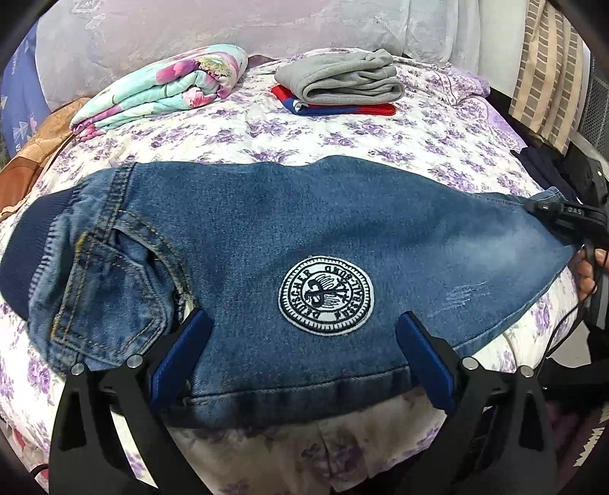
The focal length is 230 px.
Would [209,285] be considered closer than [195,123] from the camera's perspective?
Yes

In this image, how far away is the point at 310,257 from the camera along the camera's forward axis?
4.88 inches

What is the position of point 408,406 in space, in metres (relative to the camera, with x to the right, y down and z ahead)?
(0.056, 0.083, 0.096)

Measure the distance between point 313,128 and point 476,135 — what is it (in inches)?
17.84

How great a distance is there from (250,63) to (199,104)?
1.521ft

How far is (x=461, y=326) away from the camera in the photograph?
4.31 inches

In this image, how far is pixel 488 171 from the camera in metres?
0.29

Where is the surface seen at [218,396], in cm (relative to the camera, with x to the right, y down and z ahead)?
(-3.5, 6.0, 7.8)

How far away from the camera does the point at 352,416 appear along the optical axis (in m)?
0.09

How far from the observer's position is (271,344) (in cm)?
9.6

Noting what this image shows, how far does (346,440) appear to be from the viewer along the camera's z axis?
8.7 centimetres

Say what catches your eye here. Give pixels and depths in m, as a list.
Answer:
- bed (419, 130): 0.350 m

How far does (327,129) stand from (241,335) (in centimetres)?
31.6

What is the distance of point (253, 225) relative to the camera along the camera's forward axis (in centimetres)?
12.6

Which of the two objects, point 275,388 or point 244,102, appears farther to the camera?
point 244,102

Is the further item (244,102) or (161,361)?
(244,102)

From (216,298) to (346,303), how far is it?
6.3cm

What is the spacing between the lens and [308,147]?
0.27m
